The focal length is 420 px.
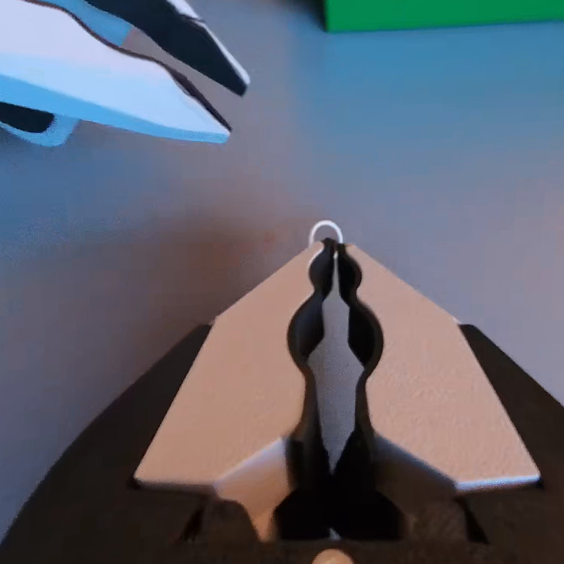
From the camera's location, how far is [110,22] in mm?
149

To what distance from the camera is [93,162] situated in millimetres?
198

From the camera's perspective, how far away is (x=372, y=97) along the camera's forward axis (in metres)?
0.195

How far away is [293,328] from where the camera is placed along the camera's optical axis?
0.312 ft

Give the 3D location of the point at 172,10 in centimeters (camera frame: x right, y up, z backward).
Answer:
(-3.1, 8.1, -13.3)

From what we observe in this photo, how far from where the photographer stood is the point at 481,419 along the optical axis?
68 millimetres

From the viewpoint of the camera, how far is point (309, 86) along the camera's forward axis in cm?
20.0

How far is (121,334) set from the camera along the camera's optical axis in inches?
6.86

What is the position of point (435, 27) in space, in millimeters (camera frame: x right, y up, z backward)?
(78, 127, -201)

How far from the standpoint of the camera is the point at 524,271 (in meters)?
0.164

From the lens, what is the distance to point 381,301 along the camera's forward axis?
0.101 metres

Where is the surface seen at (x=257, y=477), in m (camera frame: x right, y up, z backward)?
(-0.003, -0.031, -0.067)
